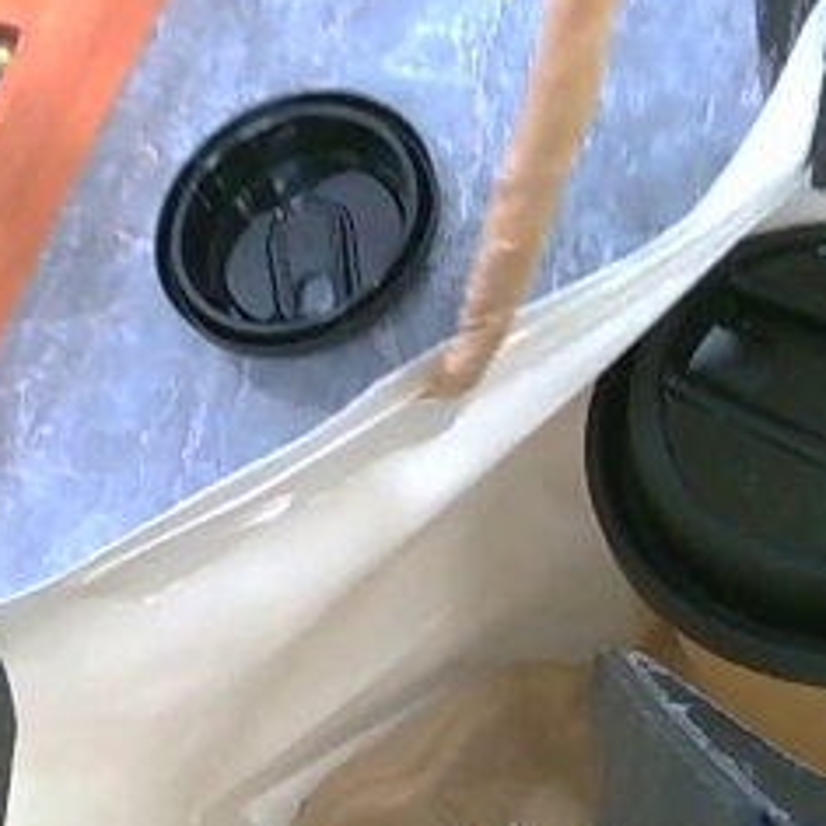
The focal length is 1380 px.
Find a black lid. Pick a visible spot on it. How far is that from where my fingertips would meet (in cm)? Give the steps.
Where the fingertips would meet: pixel (295, 691), depth ~ 14.9 cm
Black lid: pixel (302, 215), depth ~ 43.4 cm
Ahead = object depth - fingertip depth = 43.4 - 14.9 = 28.5 cm
Right of the fingertips ~ -0.1 cm
Down from the fingertips ~ -11.5 cm
Total distance = sqrt(ahead**2 + right**2 + down**2) = sqrt(28.5**2 + (-0.1)**2 + (-11.5)**2) = 30.7 cm
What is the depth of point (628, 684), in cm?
13.5
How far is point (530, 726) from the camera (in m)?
0.34
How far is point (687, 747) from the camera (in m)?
0.11
